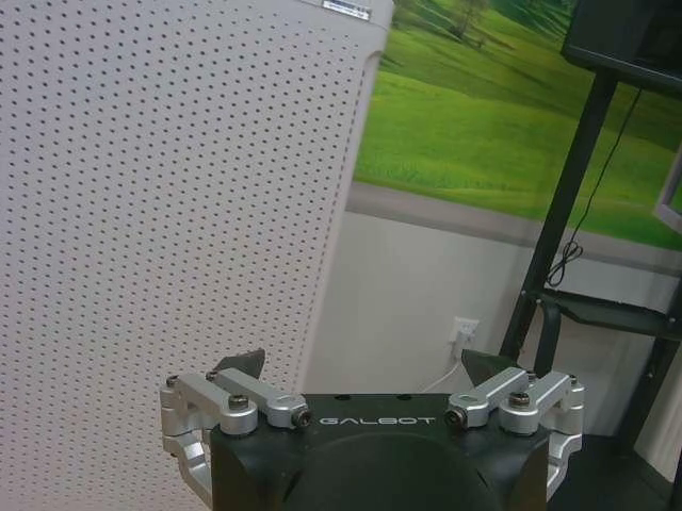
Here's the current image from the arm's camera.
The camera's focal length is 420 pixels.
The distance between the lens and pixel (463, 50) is 1080 millimetres.
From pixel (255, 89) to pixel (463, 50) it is 727 millimetres.
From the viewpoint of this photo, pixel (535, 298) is 1143 millimetres away.
